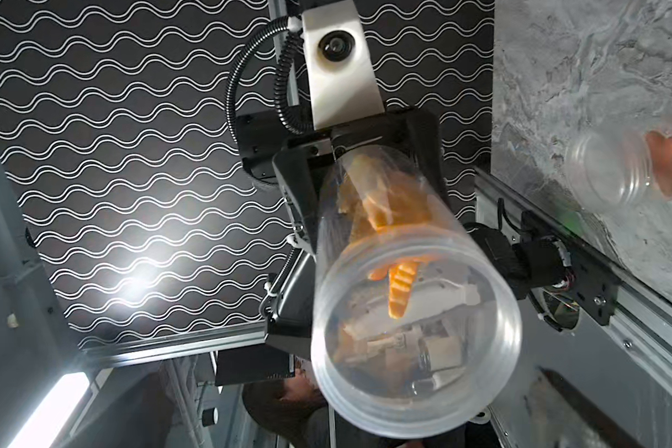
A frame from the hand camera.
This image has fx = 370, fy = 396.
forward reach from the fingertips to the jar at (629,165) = 183 mm
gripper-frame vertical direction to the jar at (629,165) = down
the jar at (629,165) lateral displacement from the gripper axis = right by 197 mm
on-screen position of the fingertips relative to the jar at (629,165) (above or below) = below
